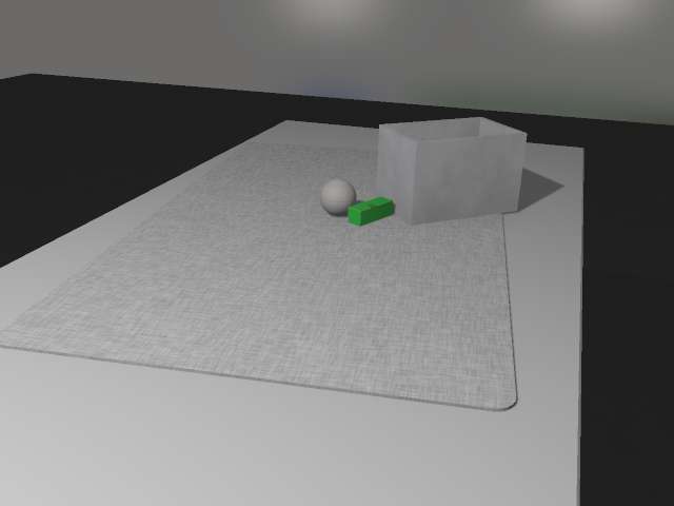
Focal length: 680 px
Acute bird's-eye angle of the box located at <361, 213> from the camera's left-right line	45°
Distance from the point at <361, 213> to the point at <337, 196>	3cm
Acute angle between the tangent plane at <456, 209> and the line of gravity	0°
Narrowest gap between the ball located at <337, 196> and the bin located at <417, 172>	4cm
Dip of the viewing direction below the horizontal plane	23°
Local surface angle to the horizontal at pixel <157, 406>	0°
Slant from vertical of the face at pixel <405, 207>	0°
